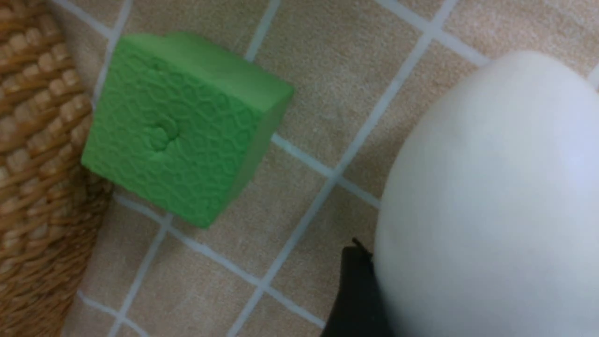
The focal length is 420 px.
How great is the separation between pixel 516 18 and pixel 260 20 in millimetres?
69

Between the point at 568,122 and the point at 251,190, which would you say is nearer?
the point at 568,122

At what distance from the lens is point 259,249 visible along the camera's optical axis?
149mm

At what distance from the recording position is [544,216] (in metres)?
0.075

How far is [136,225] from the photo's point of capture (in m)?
0.159

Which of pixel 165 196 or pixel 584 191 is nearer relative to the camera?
pixel 584 191

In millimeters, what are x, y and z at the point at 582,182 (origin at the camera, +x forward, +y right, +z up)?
(74, 49, -2)

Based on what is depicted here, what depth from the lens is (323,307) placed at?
0.151 m

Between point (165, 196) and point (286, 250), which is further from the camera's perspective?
point (286, 250)

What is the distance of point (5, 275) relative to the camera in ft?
0.368

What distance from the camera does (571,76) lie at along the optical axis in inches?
3.41

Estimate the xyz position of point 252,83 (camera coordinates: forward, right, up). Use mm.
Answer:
(111, -13, 24)

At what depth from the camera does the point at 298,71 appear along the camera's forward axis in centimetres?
12.6

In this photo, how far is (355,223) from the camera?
5.41 inches

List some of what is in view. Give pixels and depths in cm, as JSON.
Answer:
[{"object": "radish", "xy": [486, 196], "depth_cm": 7.9}, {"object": "bench", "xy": [328, 84], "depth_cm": 12.5}, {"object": "green block", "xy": [183, 127], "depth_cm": 10.4}]

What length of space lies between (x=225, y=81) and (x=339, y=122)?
0.041m

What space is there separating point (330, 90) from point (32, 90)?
0.082m

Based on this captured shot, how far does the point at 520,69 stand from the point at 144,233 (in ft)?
0.438
